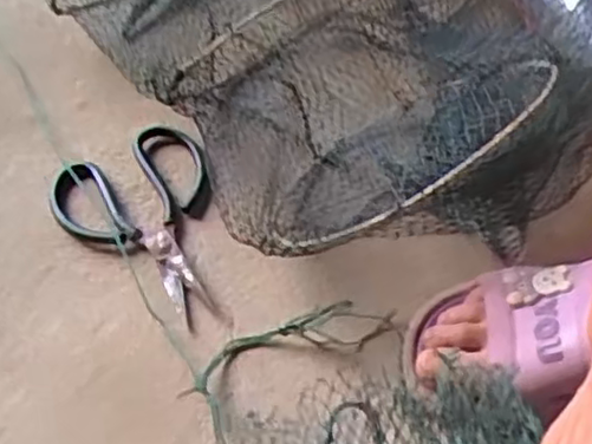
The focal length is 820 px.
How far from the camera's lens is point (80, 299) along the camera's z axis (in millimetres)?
590

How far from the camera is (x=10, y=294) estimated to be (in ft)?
1.975

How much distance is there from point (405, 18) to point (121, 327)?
30.5cm

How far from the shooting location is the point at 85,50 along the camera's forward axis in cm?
70.9

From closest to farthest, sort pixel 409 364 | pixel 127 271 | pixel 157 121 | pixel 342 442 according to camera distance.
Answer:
pixel 342 442 < pixel 409 364 < pixel 127 271 < pixel 157 121

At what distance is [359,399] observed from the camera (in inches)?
18.35

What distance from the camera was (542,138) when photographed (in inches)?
21.95

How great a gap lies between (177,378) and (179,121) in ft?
0.699

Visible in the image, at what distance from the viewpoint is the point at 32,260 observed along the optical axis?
61.6 centimetres

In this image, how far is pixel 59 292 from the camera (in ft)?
1.952

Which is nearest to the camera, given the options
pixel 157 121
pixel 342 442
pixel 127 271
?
pixel 342 442

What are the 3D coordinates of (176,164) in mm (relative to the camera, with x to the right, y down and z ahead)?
(-94, -45, 648)

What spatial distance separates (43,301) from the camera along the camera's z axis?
23.45 inches

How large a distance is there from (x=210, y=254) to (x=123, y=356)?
9.5 cm

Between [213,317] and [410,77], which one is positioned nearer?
[213,317]

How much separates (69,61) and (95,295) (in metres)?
0.231

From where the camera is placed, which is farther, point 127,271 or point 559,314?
point 127,271

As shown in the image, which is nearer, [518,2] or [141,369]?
[141,369]

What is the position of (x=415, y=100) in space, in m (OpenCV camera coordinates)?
(0.096, -0.097, 0.653)

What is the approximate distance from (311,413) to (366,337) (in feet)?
0.352

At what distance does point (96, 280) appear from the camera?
0.593 meters

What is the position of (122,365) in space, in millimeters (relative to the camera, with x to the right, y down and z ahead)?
(-118, 98, 560)

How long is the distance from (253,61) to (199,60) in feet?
0.118
